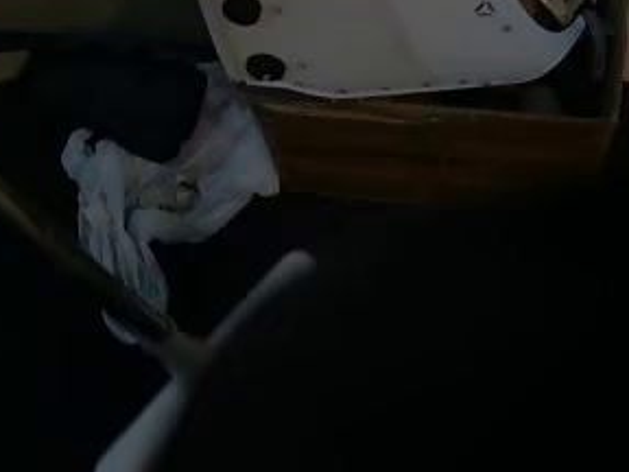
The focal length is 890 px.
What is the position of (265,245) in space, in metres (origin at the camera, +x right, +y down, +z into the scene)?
(-0.032, 0.006, 0.599)

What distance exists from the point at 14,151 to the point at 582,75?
402 mm

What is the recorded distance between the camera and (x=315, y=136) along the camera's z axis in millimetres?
524

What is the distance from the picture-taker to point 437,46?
524 millimetres

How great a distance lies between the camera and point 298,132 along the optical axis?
0.523 metres

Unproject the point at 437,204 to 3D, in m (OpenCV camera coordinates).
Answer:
(0.080, -0.021, 0.576)

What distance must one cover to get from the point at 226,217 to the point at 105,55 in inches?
6.16

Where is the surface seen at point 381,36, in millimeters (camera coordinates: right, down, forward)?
(39, -120, 524)

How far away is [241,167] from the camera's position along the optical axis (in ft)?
1.958

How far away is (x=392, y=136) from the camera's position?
50.4 centimetres

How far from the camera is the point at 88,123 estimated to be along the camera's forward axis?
2.109 ft

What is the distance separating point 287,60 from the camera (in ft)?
1.647

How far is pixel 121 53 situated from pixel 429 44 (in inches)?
9.57

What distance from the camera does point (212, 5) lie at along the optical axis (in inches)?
20.05

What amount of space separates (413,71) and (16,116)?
1.040 feet

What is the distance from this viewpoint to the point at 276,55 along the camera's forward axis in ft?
1.645

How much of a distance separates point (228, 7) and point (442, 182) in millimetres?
165

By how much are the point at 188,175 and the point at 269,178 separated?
56mm
